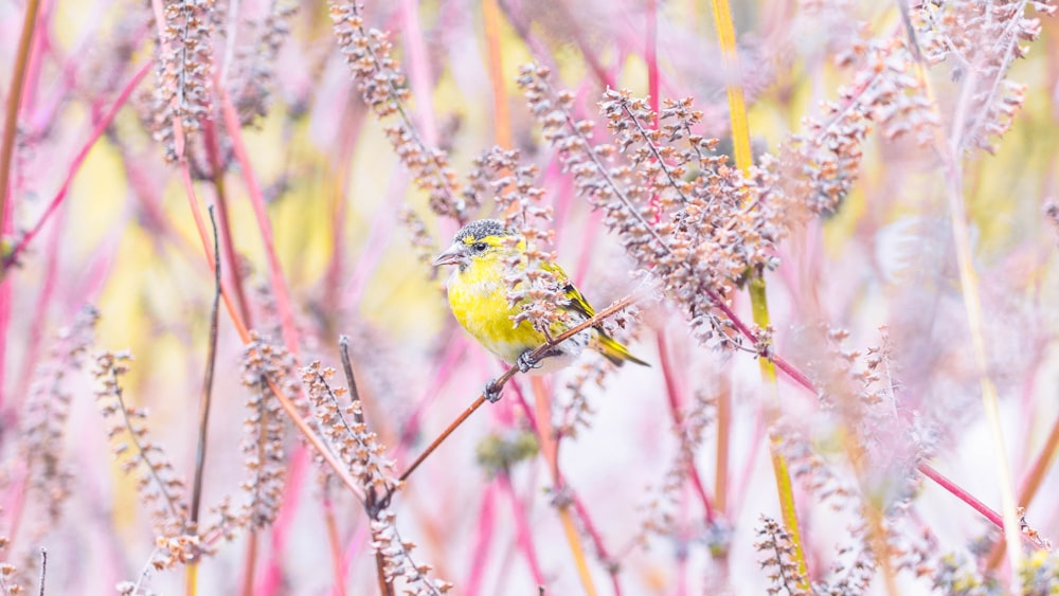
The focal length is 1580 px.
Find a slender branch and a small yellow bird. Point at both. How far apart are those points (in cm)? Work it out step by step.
Slender branch: pixel (205, 383), depth ≈ 62.4 cm
Small yellow bird: pixel (498, 312), depth ≈ 77.8 cm
Offset in the image plane ≈ 11.5 cm
Depth offset = 77.8 - 62.4 = 15.4 cm
Total distance = √(offset in the image plane² + depth offset²) = √(11.5² + 15.4²) = 19.2 cm
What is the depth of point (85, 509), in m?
0.913
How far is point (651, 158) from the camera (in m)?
0.550
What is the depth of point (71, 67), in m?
0.848
